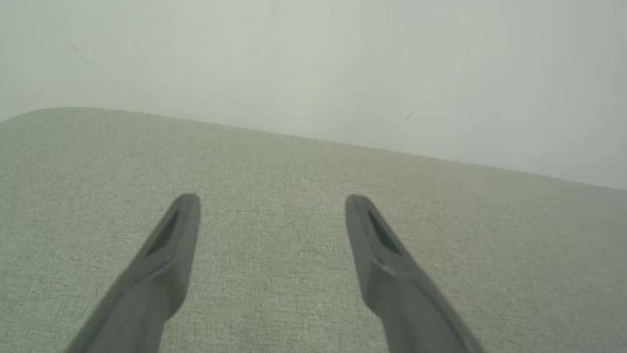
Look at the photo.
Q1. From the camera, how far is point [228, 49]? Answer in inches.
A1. roughly 23.5 in

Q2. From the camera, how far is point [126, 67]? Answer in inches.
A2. roughly 23.1 in

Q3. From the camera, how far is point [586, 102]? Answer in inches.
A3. roughly 27.8 in

